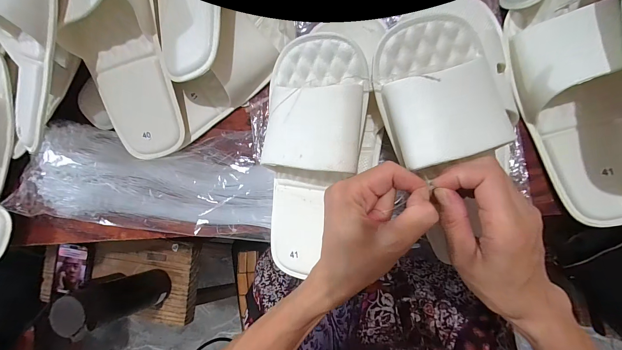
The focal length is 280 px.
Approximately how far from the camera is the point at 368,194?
21.4 centimetres

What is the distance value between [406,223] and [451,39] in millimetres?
159

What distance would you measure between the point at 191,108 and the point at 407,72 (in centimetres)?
26.1

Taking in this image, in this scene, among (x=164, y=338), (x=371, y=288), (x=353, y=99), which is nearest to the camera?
(x=353, y=99)

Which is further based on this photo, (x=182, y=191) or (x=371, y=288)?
(x=371, y=288)

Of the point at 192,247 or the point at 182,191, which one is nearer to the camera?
the point at 182,191

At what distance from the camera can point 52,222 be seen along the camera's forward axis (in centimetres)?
40.9

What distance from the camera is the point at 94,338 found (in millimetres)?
1138

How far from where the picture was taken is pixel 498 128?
0.739 ft

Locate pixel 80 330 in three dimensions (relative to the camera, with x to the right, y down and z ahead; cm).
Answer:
(-31.9, 21.5, 39.1)

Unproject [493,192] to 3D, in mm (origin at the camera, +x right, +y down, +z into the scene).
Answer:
(123, 12, 191)

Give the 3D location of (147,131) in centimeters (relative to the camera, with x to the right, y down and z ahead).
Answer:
(-19.9, -5.2, 34.5)

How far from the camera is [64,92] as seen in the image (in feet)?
1.22

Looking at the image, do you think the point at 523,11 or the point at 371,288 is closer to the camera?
the point at 523,11

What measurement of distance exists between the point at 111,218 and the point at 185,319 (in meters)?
0.29

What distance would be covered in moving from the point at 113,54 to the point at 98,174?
151 millimetres

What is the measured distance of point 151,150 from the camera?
351 mm

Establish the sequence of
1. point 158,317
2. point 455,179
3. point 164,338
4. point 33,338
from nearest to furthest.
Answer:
point 455,179
point 158,317
point 33,338
point 164,338

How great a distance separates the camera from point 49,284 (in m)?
0.62

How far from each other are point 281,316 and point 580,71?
1.127 ft

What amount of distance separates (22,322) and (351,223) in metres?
0.94

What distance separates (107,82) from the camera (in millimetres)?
337

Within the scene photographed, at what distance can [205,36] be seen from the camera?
0.28 m
